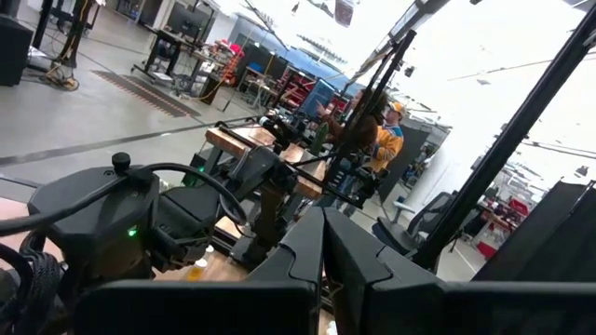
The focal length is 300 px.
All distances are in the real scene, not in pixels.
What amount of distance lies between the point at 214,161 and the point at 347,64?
3.849 meters

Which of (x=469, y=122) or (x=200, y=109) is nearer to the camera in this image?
(x=469, y=122)

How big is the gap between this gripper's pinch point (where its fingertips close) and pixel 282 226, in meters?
0.657

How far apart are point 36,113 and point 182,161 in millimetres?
1270

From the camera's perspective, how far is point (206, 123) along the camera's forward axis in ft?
15.057

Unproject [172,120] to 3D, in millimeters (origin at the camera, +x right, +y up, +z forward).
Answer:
(-1703, 663, 4028)

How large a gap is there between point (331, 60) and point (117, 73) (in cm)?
343.8

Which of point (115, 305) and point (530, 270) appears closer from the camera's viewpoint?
point (115, 305)

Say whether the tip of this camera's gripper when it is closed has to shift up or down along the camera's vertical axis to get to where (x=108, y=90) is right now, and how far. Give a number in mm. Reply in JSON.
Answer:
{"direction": "up", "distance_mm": 1044}

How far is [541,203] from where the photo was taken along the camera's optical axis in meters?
2.848

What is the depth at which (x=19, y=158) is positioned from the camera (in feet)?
6.546

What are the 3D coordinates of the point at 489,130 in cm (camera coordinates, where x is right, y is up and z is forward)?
(273.6, 56.6, 432.1)

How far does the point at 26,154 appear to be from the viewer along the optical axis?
2068 mm

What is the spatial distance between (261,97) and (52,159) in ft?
12.316

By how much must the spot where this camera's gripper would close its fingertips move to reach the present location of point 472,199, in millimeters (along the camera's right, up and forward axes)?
(377, -47, 562)

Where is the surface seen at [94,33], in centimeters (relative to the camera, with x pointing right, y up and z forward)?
(-375.1, 248.6, 544.9)

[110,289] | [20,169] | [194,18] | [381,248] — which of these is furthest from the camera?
[194,18]

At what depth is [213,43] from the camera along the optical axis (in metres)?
5.287

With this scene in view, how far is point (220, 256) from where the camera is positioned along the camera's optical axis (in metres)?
0.763

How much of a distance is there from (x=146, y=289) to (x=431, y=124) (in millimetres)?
5497

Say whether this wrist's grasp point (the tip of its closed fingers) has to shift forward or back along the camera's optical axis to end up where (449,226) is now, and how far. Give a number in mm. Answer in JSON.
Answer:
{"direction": "forward", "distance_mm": 584}

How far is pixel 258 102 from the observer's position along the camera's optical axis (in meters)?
5.512

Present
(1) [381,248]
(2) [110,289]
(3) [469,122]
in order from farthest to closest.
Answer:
(3) [469,122] → (1) [381,248] → (2) [110,289]

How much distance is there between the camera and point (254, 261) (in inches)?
30.69

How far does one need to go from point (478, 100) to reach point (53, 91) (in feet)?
17.923

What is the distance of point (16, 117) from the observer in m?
2.388
